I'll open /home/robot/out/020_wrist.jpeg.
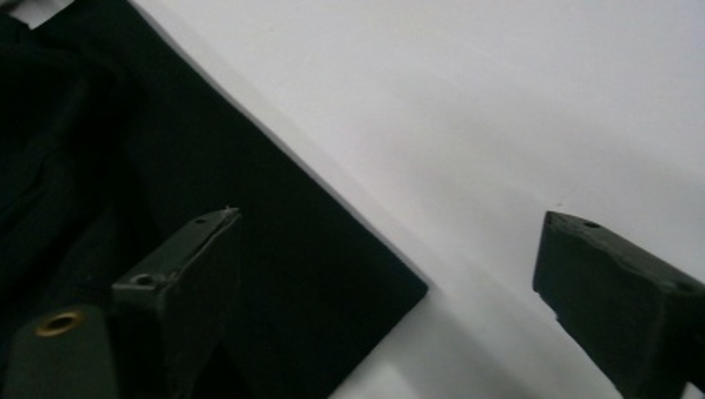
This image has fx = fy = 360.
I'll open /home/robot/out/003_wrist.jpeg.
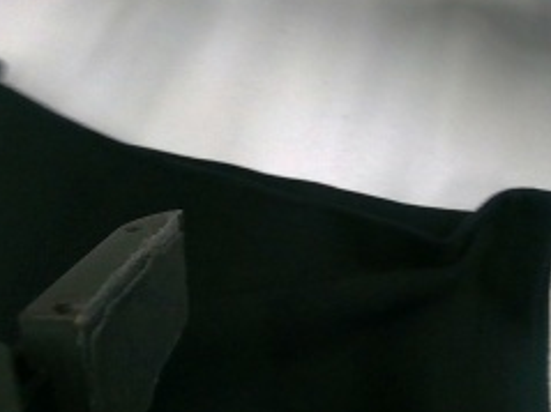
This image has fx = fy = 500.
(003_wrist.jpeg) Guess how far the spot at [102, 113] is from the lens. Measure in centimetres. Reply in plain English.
21.5 cm or so.
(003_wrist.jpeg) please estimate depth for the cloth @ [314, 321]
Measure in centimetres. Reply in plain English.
Close to 16.8 cm.
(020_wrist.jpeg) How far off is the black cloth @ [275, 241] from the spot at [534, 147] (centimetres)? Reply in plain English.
Best guess: 11.2 cm.
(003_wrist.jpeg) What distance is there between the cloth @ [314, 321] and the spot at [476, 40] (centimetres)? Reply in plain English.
Looks like 15.6 cm.
